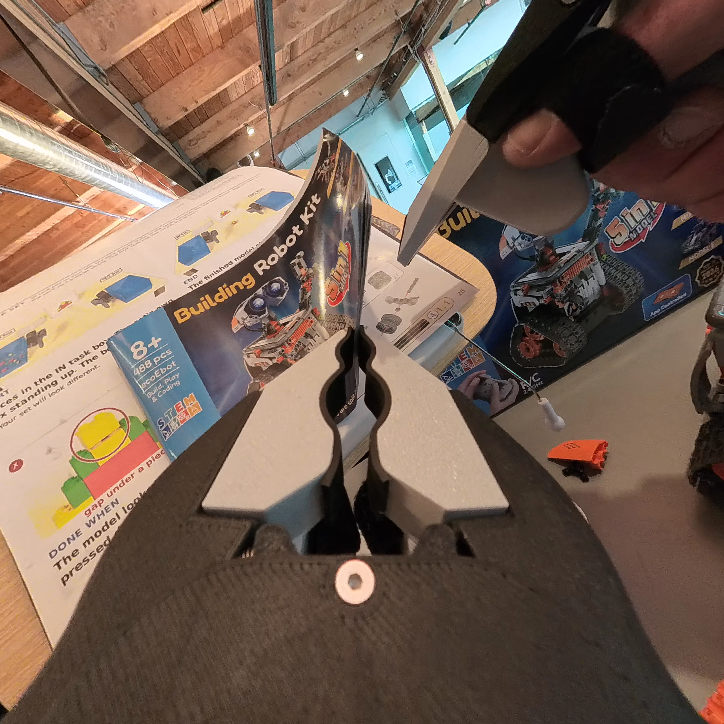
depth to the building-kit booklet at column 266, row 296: 7.4 inches
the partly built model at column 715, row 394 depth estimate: 8.3 inches
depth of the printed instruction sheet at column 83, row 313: 8.4 inches
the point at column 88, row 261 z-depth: 9.6 inches
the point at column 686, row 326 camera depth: 12.3 inches
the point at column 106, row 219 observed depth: 180.9 inches
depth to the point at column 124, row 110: 103.7 inches
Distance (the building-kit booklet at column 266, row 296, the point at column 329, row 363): 4.0 inches
